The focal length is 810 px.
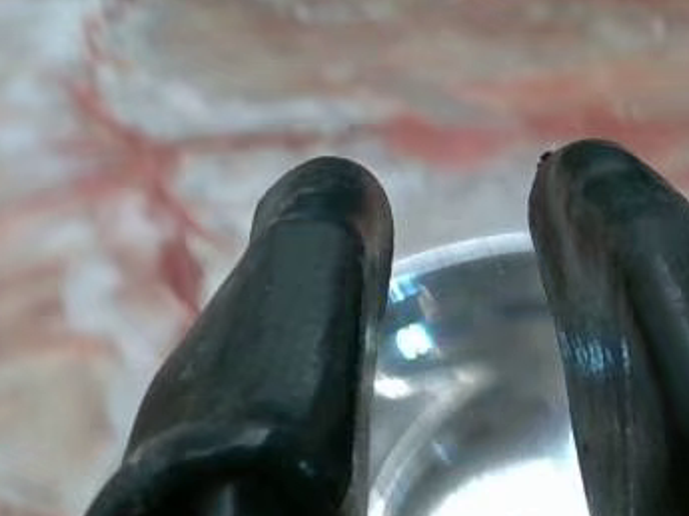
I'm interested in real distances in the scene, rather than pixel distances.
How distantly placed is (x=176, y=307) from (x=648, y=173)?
7.50 inches

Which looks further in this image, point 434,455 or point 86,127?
point 86,127

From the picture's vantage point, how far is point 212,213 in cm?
30.4

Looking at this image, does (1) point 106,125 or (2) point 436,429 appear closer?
(2) point 436,429

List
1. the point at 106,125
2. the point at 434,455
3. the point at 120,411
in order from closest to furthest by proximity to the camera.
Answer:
1. the point at 434,455
2. the point at 120,411
3. the point at 106,125

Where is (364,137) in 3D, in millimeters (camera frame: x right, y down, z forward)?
(9, -52, 350)

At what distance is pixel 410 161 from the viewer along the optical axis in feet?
1.078

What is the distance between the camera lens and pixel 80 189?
325 millimetres

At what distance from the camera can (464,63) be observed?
1.374 ft

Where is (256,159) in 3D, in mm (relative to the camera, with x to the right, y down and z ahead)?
(-36, -40, 337)

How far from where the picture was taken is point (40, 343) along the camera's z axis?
0.813 ft

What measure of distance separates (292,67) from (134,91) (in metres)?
0.079

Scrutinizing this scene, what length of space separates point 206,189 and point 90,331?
0.087 metres

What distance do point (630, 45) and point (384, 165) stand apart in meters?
0.195

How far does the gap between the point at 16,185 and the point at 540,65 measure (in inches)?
10.01

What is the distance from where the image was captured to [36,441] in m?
0.215

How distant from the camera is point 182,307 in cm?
25.7

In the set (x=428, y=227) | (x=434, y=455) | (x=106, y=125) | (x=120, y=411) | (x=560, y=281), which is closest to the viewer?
(x=560, y=281)

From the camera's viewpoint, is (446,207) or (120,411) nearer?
(120,411)

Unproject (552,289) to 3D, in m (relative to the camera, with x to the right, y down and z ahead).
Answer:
(0.028, 0.004, 0.106)

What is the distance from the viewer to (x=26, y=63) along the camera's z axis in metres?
0.447

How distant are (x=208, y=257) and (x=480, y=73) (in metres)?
0.194

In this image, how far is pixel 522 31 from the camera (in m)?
0.457
